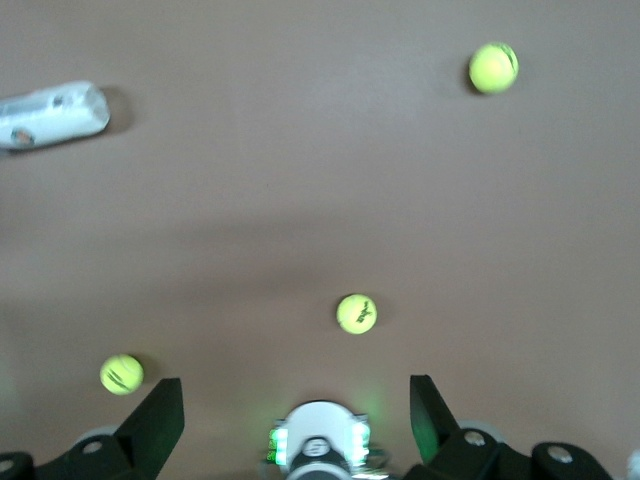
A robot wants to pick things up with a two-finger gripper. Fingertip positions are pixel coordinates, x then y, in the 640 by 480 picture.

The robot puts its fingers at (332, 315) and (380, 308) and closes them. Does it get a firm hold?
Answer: Yes

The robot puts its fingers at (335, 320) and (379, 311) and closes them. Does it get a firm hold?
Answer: Yes

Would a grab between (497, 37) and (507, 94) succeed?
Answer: Yes

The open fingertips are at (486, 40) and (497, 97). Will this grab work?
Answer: Yes

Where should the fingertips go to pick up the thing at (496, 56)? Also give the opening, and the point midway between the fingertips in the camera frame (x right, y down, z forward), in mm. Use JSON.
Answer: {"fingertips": [[483, 41], [498, 97]], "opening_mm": 88, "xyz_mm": [260, -265, 591]}

